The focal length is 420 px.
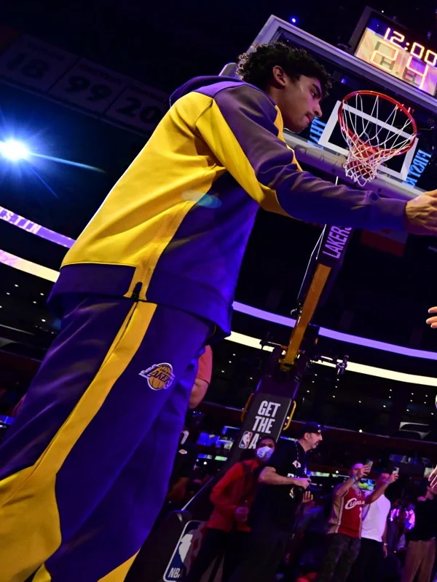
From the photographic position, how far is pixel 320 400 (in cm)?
1766

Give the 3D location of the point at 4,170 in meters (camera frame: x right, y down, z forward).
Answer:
(-5.74, -3.24, 11.40)

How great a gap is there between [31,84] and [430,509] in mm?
9228

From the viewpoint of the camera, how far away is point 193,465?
4922mm

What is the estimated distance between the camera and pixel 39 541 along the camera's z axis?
0.80 metres

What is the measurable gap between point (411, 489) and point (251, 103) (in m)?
8.02

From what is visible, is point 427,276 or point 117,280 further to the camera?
point 427,276

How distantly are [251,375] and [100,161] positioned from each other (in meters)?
10.9

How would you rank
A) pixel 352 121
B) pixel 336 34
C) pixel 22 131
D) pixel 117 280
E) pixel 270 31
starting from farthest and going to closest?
pixel 22 131 → pixel 336 34 → pixel 352 121 → pixel 270 31 → pixel 117 280

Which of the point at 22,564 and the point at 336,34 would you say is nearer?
the point at 22,564

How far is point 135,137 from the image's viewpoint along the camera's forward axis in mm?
9164

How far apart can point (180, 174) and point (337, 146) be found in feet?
12.5

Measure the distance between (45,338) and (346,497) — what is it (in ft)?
36.3

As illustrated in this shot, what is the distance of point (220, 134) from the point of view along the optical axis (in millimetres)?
1161

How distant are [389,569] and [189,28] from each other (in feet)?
34.8

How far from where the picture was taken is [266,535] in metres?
4.31

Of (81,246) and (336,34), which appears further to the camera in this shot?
(336,34)

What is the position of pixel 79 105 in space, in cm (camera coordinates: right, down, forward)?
(-243, -326, 743)

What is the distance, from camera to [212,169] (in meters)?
1.19

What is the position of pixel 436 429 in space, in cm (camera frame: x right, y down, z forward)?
(774, 492, 1506)

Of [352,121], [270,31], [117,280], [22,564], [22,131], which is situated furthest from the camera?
[22,131]

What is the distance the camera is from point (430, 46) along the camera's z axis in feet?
16.0

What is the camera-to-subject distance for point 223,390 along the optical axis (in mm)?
17969
